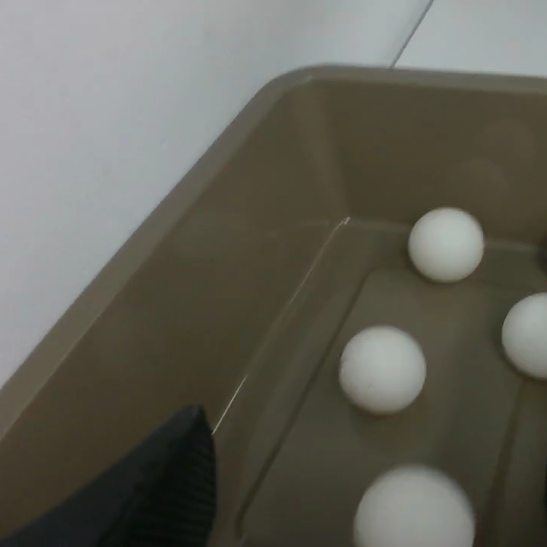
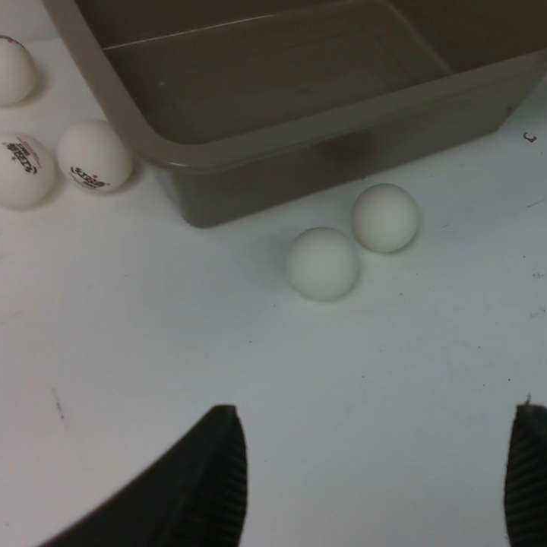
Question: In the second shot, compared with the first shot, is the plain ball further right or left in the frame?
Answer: left

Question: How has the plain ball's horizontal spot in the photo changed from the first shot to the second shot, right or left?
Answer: left

